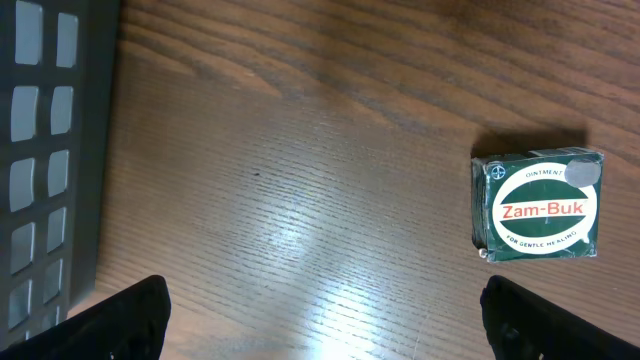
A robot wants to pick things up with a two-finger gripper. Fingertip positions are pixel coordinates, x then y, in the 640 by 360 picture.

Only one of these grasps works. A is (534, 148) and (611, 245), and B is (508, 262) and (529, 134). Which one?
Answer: B

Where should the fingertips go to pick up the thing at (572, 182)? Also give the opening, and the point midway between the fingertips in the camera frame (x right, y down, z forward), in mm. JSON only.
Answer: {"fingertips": [[487, 138], [494, 264]], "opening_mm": 84, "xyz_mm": [107, 14, 205]}

